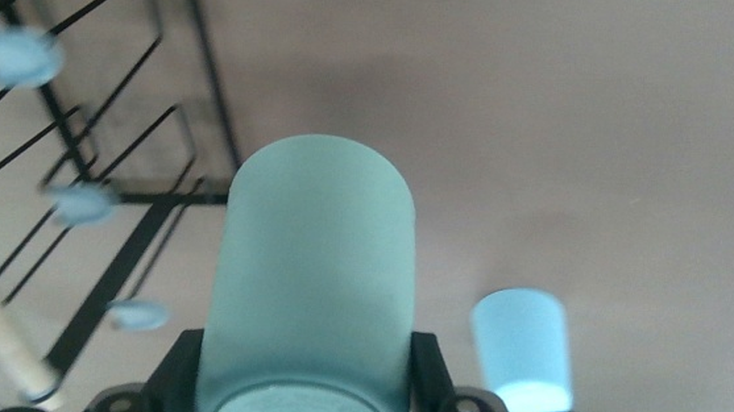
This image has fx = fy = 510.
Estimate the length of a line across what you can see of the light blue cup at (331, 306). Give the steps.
Real span: about 5.8 cm
Opposite edges: (211, 300), (412, 311)
Apparent span = sqrt((412 - 211)^2 + (311 - 300)^2) = 201 px
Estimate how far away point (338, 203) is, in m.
0.156
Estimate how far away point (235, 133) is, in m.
0.368
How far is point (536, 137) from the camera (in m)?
0.338
